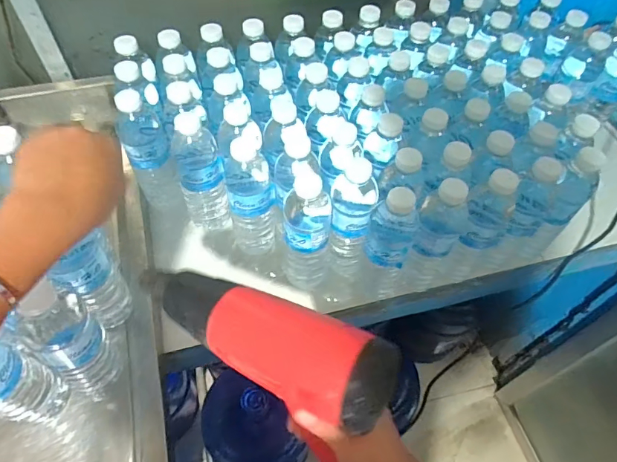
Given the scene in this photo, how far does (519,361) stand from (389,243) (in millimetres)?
949

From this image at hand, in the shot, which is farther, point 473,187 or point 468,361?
point 468,361

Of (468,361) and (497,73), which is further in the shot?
(468,361)

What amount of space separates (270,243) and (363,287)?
0.519ft

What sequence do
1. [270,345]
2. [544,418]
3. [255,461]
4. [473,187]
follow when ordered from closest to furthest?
1. [270,345]
2. [473,187]
3. [255,461]
4. [544,418]

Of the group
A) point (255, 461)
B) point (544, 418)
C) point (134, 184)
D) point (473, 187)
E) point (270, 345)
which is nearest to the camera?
point (270, 345)

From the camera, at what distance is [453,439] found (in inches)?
50.93

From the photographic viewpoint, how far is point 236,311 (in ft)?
1.191

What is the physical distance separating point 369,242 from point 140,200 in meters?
0.370

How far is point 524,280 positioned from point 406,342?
0.685 metres

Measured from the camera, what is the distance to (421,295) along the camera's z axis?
65.7cm

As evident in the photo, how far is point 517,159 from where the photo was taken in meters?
0.590

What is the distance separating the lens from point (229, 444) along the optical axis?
957 millimetres

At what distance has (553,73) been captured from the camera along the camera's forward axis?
75.2cm

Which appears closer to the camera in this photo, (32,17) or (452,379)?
(32,17)

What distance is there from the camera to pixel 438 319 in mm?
1284

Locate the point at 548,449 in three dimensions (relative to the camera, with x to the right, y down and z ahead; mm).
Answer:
(685, 621, 1258)

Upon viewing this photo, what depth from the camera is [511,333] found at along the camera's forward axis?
1.268m

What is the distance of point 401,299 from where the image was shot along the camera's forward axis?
651mm

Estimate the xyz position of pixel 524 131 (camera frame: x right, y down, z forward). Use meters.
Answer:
(0.290, -0.133, 0.592)

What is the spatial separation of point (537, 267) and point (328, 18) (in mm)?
509

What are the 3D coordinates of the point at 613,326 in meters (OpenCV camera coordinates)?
(0.653, 0.204, 0.946)

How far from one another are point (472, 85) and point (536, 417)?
3.531 ft
